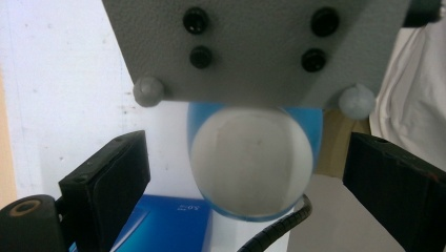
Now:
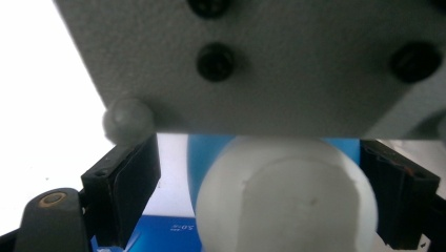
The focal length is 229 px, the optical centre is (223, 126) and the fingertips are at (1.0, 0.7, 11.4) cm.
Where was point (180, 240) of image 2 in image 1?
[186, 219]
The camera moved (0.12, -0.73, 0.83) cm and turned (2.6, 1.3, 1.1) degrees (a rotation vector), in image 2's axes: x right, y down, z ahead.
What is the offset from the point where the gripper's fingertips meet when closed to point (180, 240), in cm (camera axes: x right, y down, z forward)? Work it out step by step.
In image 1: (186, 219)
Lens distortion: small
Without the rotation = (186, 219) rotated by (-2.6, -1.3, -1.1) degrees = (182, 233)
Parallax in y = 233 - 240 = -7 px, too small to triangulate
Depth by eye ~ 32.1 cm
Right of the camera ~ -6.0 cm
Down from the camera ~ 16.2 cm
Offset = (right, down, depth) - fingertips = (-6.0, 16.2, 32.1) - (1.0, 0.7, 11.4) = (-7.0, 15.5, 20.7) cm
If I closed now, would that point be between the fingertips? no
